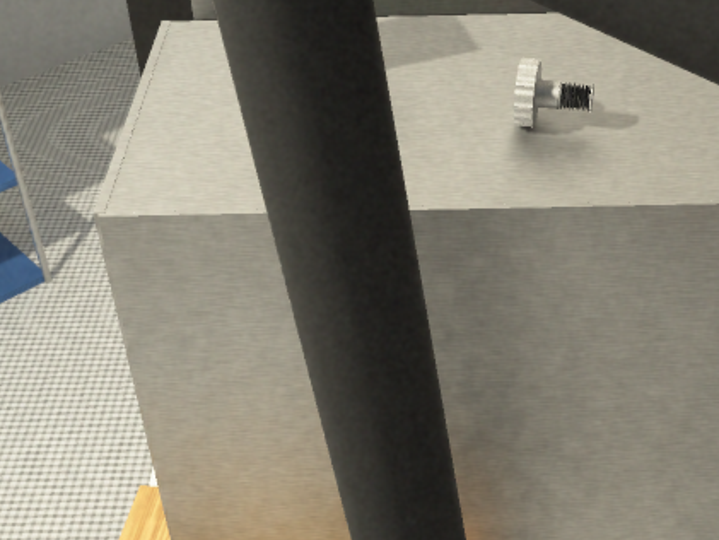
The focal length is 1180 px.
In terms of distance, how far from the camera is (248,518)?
970 millimetres

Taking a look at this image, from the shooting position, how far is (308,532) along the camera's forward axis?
0.98 metres

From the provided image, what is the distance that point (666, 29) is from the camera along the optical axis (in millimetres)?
446

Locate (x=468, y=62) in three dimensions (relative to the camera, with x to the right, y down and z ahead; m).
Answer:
(0.086, -0.163, 0.927)

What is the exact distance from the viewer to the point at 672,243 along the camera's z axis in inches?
30.85

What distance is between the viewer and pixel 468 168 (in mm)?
810

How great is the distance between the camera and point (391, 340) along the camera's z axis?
60.9cm

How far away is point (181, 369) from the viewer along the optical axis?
0.87m

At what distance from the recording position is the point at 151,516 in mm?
1168

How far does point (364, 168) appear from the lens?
0.55 m

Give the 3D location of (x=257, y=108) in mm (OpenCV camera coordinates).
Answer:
(-46, -72, 536)

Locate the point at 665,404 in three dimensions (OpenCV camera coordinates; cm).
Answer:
(22.9, 10.1, 87.6)
